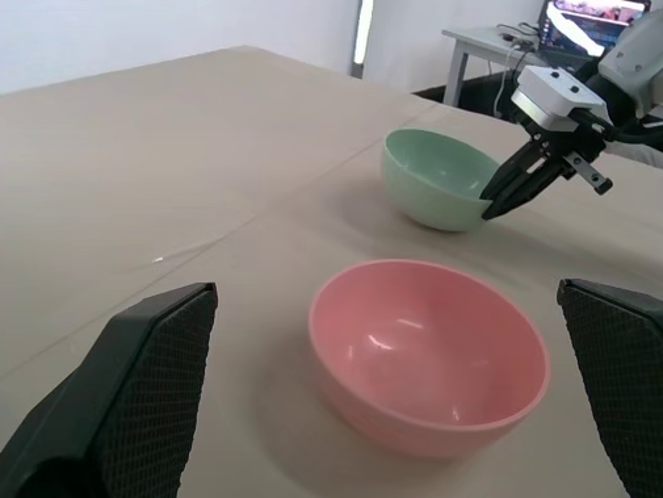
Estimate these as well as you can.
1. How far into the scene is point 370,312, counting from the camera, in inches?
About 13in.
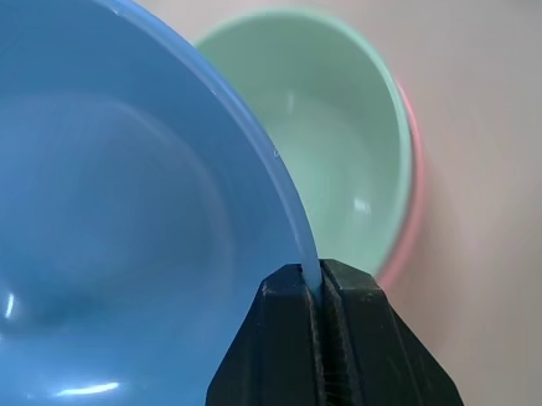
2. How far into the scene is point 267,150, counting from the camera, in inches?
About 3in.
